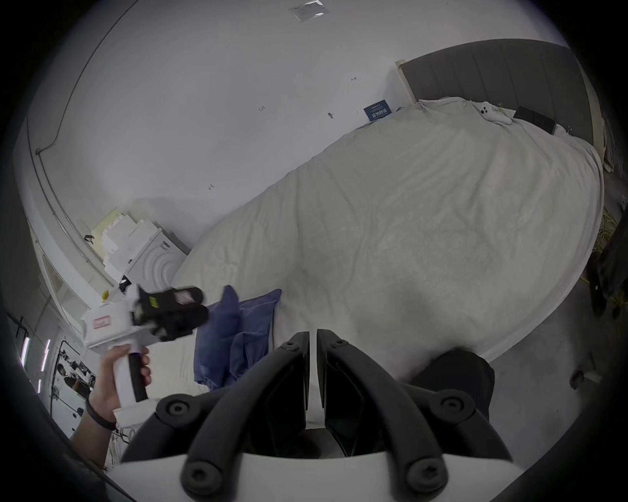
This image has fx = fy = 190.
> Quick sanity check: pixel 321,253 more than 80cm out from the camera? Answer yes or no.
No.
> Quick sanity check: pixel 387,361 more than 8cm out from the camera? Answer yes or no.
Yes.
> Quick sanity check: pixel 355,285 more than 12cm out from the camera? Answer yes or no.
Yes.
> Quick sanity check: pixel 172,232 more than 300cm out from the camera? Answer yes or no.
No.
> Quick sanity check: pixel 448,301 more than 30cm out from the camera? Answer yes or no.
No.
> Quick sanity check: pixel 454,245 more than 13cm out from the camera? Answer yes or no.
Yes.
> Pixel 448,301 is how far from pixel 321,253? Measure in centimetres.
~24.8cm.
